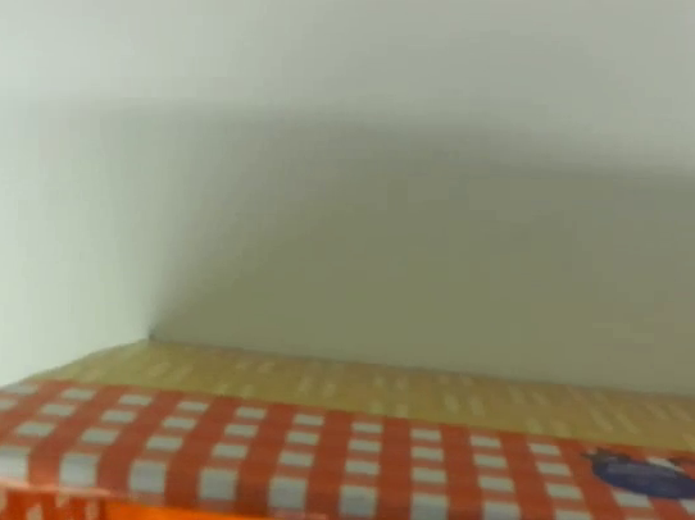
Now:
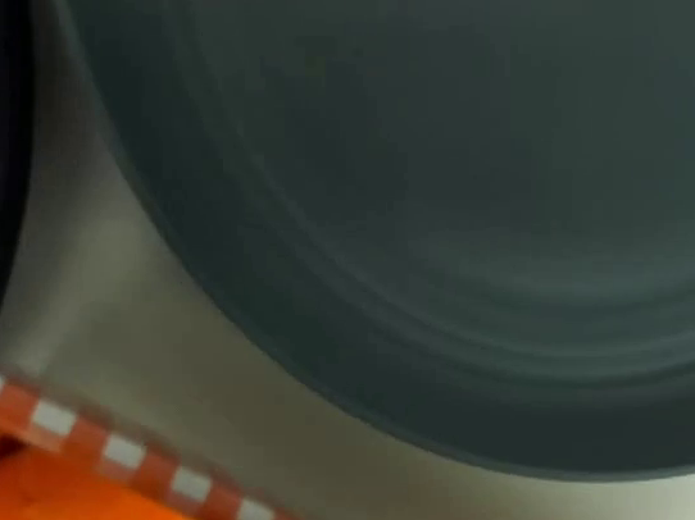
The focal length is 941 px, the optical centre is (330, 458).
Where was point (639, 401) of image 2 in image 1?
out of view
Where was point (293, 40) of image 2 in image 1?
out of view
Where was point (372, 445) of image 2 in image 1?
out of view
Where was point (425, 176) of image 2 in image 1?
out of view
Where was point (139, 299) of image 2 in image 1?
out of view
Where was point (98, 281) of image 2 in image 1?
out of view
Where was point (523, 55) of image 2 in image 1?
out of view
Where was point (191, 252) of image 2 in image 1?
out of view
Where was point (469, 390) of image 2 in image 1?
out of view
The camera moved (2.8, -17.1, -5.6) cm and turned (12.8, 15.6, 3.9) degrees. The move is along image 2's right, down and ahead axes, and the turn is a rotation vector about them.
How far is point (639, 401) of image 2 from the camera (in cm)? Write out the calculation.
Same point in image 1: out of view, so can't triangulate
Depth by eye ≈ 22.7 cm
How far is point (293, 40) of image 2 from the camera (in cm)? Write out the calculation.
Same point in image 1: out of view, so can't triangulate
Depth by eye ≈ 20.6 cm
